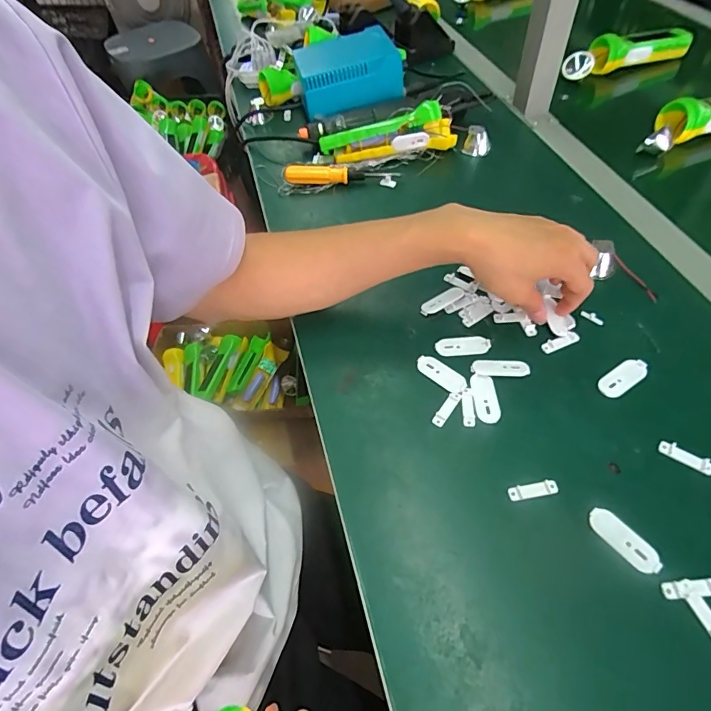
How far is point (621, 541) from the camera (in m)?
0.31
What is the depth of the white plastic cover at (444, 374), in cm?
39.6
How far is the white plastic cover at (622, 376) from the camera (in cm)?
37.8
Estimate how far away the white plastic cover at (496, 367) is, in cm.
39.3
